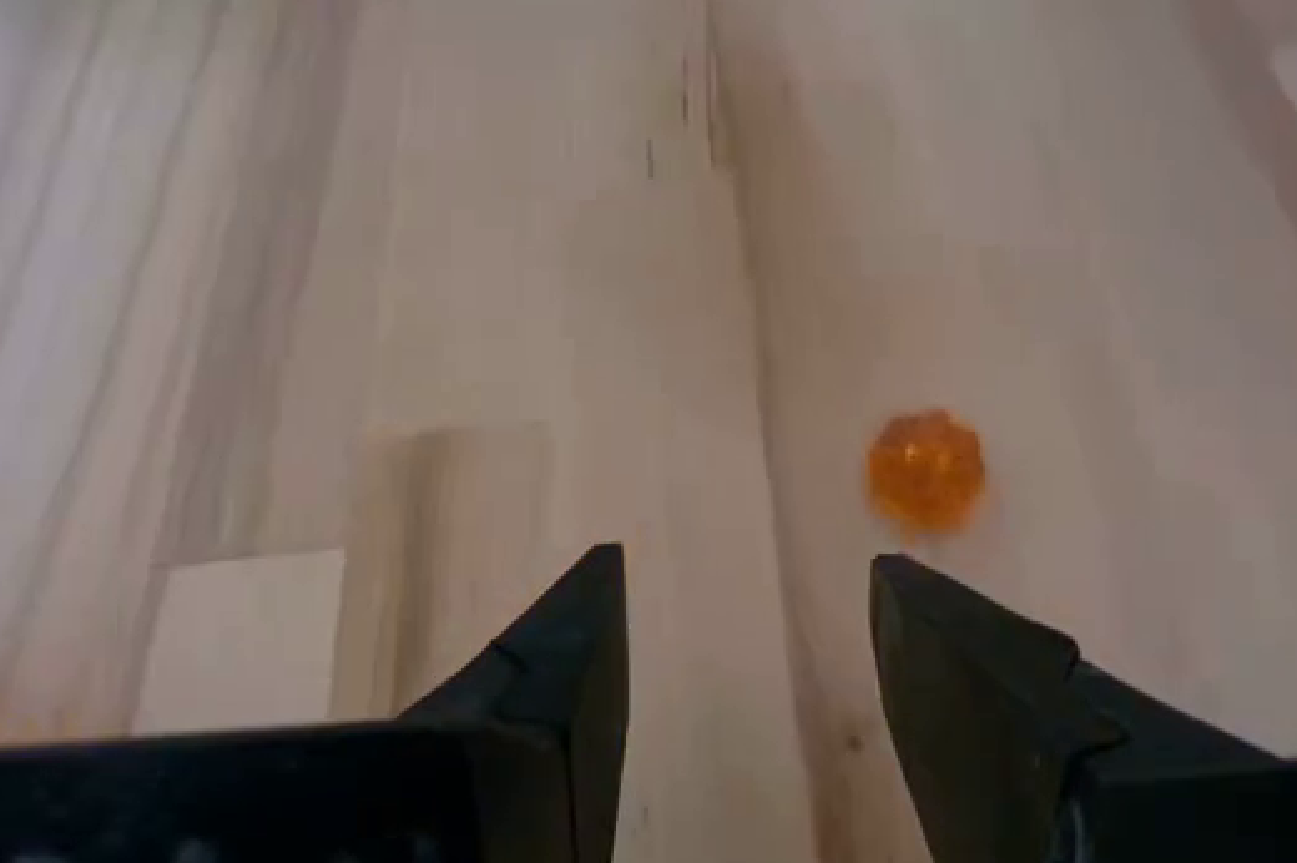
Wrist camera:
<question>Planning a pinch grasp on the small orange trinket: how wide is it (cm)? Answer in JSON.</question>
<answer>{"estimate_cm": 2.2}</answer>
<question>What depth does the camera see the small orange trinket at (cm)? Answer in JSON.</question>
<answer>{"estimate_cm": 16.0}</answer>
